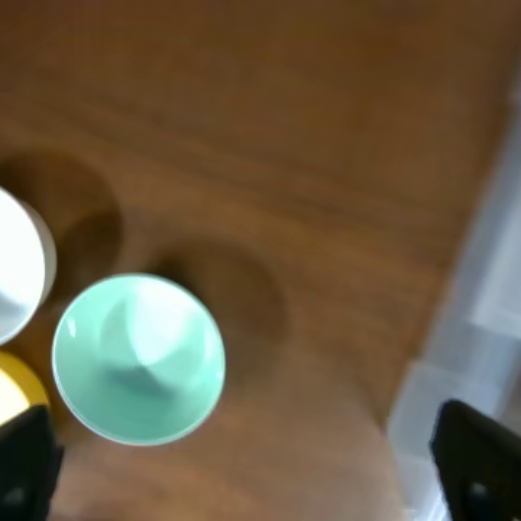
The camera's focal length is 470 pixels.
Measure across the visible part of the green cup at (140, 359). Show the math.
Physical size ≈ 11.9 cm
Edge pixels: (52, 359), (223, 359)
Apparent size = 223 - 52 = 171 px
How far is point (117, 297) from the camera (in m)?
0.356
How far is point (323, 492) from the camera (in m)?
0.372
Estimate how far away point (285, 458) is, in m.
0.371
